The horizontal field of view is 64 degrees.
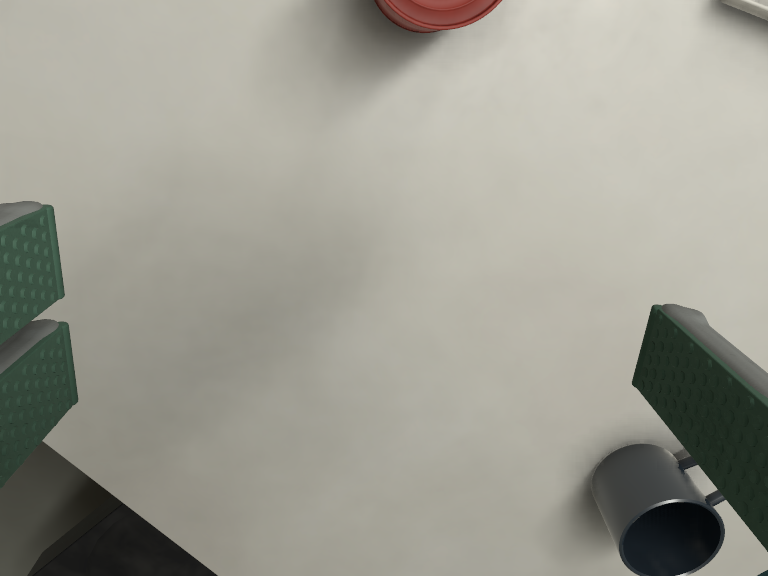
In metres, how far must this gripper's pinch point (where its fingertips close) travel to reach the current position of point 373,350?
0.43

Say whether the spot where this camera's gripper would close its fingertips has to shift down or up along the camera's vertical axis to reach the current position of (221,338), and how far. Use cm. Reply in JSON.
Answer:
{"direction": "down", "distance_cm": 3.8}

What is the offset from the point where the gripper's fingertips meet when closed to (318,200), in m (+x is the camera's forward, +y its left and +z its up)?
(0.368, 0.051, 0.089)

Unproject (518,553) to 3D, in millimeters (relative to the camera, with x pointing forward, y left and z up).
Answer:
(701, -155, -305)

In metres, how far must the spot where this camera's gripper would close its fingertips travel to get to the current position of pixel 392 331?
0.42

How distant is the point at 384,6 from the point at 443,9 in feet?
0.22

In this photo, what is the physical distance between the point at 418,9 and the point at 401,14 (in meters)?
0.01

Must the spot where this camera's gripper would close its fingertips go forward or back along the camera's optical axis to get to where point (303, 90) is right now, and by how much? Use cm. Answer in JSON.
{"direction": "forward", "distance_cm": 33.3}

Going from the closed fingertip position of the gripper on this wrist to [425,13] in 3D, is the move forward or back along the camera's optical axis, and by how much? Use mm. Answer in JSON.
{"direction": "forward", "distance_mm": 188}

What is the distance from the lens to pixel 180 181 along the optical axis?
1.755 feet

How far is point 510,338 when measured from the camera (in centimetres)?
59.8

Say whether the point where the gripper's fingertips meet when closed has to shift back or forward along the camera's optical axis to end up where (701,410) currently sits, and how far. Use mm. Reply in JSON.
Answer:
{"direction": "back", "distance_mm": 29}

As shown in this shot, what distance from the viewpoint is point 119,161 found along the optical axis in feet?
1.73

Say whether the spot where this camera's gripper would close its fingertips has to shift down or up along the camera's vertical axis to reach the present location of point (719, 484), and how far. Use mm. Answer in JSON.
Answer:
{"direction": "down", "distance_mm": 33}

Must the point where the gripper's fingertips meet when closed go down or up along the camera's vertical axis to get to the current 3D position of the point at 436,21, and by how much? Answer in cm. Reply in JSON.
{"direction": "up", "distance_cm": 17.1}

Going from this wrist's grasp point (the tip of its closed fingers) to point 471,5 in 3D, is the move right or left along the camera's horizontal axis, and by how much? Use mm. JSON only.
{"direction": "right", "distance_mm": 59}

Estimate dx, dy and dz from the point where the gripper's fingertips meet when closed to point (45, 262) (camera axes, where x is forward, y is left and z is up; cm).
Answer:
(-1.7, 8.1, 1.8)

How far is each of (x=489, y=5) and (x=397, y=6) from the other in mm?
55

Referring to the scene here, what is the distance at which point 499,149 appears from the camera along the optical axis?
1.736ft

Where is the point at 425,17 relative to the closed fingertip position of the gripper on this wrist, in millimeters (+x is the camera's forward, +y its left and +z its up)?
(189, -32, 173)
